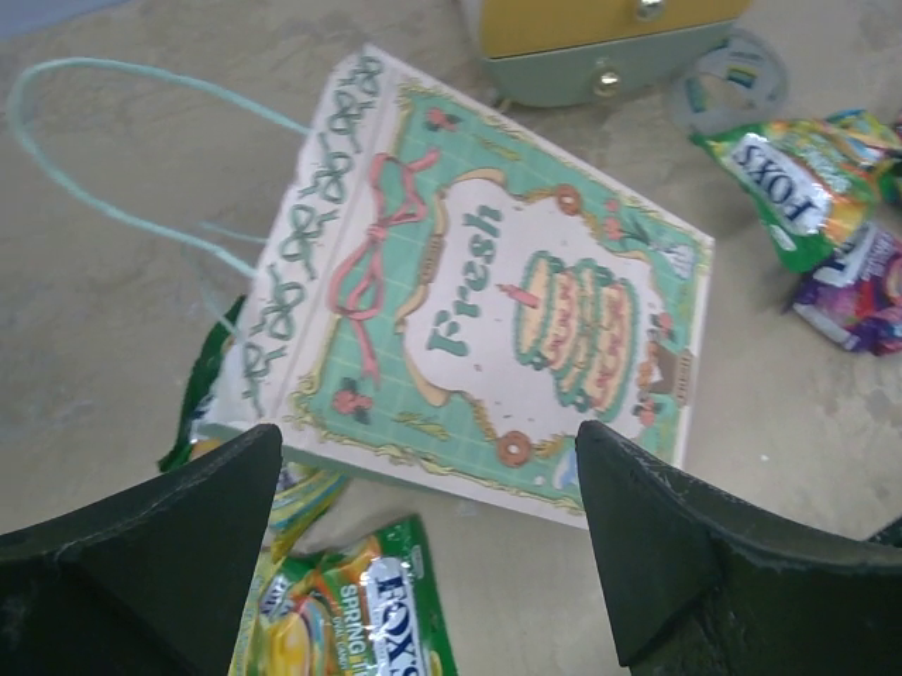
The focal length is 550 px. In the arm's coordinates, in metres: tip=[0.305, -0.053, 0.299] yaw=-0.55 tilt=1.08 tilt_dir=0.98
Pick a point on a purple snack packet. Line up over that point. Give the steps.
Purple snack packet: pixel (850, 296)
Where the gripper would land: (417, 456)
Gap right in the image ~ 0.351 m
Gap up in the image ~ 0.132 m
Image right, in the arm's axes = (cos(yaw), sin(yaw)) = (cos(-0.55), sin(-0.55)) = (0.853, -0.523)
Image up, in the arm's axes = (-sin(yaw), cos(yaw)) = (0.523, 0.853)
Move = gap right * image right + gap up * image up = 0.351 * (0.853, -0.523) + 0.132 * (0.523, 0.853) = (0.368, -0.071) m
Target = tip + move = (0.305, -0.053) + (0.368, -0.071) = (0.673, -0.124) m
Length of the move = sqrt(0.368**2 + (-0.071)**2) = 0.375 m
Lined up already (within 0.02 m)? 0.375 >= 0.02, so no
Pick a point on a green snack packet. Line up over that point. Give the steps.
Green snack packet: pixel (806, 179)
Where the gripper would land: (417, 456)
Gap right in the image ~ 0.268 m
Gap up in the image ~ 0.190 m
Image right, in the arm's axes = (cos(yaw), sin(yaw)) = (cos(-0.55), sin(-0.55)) = (0.853, -0.523)
Image up, in the arm's axes = (-sin(yaw), cos(yaw)) = (0.523, 0.853)
Move = gap right * image right + gap up * image up = 0.268 * (0.853, -0.523) + 0.190 * (0.523, 0.853) = (0.328, 0.022) m
Target = tip + move = (0.305, -0.053) + (0.328, 0.022) = (0.633, -0.031) m
Length of the move = sqrt(0.328**2 + 0.022**2) = 0.329 m
Lined up already (within 0.02 m)? 0.329 >= 0.02, so no
